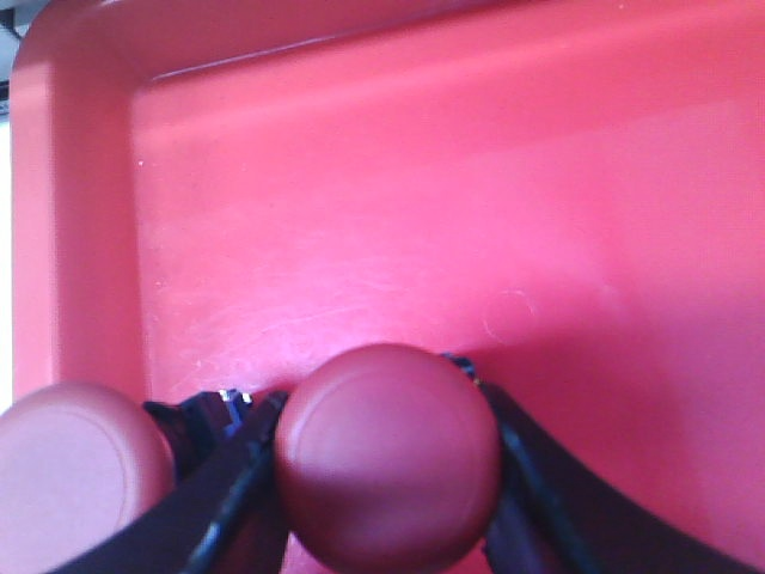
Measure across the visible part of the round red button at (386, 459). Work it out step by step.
Real span ≈ 3.4 cm
Edge pixels: (276, 459), (502, 459)
Span in the image = 502 - 276 = 226 px
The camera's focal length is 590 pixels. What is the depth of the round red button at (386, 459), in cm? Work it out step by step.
Depth = focal length · real span / span in the image = 590 · 3.4 / 226 = 8.9 cm
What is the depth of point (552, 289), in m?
0.176
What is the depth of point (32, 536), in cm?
10.0
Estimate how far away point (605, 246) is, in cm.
17.7
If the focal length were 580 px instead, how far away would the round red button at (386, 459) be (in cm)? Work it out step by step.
Depth = focal length · real span / span in the image = 580 · 3.4 / 226 = 8.7 cm
